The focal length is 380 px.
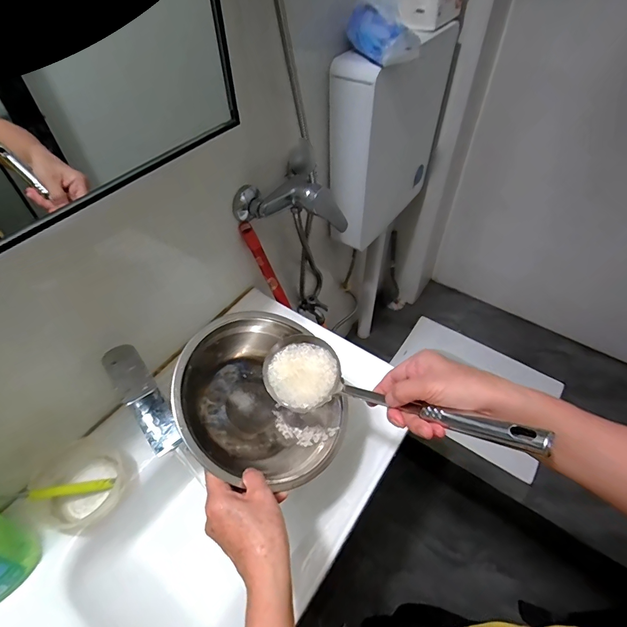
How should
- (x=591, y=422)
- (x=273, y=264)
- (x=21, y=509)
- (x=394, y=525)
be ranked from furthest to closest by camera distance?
1. (x=394, y=525)
2. (x=273, y=264)
3. (x=21, y=509)
4. (x=591, y=422)

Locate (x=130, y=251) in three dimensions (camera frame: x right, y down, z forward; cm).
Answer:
(-37.0, -12.6, 77.0)

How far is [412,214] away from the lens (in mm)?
1306

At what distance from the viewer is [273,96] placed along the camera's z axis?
602mm

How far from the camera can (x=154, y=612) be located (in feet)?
1.655

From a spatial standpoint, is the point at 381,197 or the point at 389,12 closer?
the point at 389,12

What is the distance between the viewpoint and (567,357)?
140.6cm

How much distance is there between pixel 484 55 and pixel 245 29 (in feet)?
2.688

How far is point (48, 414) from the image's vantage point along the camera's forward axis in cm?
68.7

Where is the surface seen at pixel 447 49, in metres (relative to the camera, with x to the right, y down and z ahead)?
(0.301, -0.594, 0.858)

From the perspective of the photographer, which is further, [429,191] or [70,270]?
[429,191]

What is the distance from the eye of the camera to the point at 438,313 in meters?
1.533

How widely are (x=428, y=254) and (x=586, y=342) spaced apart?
0.720m

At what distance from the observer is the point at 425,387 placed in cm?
34.0

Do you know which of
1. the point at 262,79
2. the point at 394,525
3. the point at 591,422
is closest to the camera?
the point at 591,422

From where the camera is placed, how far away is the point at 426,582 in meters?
1.084

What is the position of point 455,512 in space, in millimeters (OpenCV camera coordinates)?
(441, 617, 1186)

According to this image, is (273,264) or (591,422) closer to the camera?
(591,422)

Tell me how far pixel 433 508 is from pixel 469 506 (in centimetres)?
11.4

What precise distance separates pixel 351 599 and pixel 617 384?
1.146 meters

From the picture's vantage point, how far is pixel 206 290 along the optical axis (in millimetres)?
825

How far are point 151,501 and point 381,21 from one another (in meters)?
0.908

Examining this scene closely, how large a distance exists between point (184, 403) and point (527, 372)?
1352 mm
